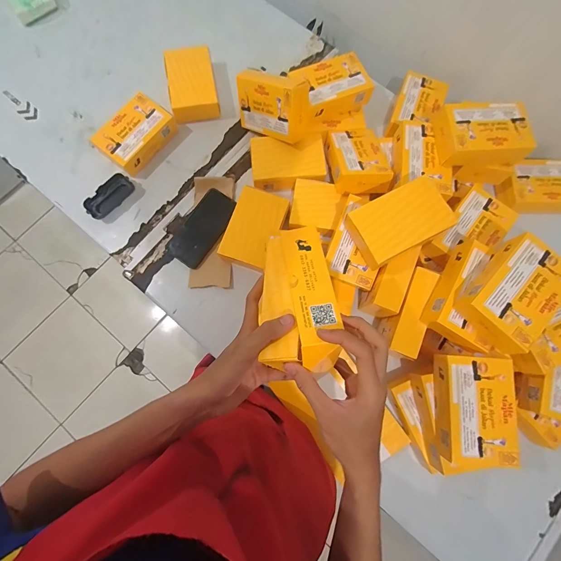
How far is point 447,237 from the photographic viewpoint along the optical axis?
58.7cm

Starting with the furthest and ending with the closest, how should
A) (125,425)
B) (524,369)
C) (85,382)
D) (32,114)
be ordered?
(85,382)
(32,114)
(524,369)
(125,425)

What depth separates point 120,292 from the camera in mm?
1564

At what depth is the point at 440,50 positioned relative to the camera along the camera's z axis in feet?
2.59

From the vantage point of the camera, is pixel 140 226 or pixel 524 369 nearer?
pixel 524 369

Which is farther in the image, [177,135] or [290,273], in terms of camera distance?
[177,135]

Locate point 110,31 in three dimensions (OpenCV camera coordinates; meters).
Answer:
(-0.444, -0.651, 0.816)

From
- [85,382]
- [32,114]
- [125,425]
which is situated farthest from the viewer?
[85,382]

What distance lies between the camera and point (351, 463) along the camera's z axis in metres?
0.31

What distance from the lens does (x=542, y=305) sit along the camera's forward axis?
457 millimetres

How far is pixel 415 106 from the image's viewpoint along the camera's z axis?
0.72m

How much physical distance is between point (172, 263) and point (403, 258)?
1.540 ft

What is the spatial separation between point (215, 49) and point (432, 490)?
1144mm

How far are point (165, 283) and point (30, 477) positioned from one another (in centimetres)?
39.3

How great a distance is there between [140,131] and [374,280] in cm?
59.4

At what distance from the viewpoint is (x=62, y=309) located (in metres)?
1.58

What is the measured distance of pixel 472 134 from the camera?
58.1cm

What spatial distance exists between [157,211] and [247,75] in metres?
0.34

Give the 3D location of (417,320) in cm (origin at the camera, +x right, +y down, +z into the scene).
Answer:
(23.8, 7.0, 54.2)

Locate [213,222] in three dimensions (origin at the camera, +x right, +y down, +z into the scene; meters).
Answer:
(-0.146, -0.127, 0.677)

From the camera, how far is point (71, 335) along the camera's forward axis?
1553 millimetres

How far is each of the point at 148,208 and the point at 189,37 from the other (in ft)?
1.74

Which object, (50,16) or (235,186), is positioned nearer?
(235,186)
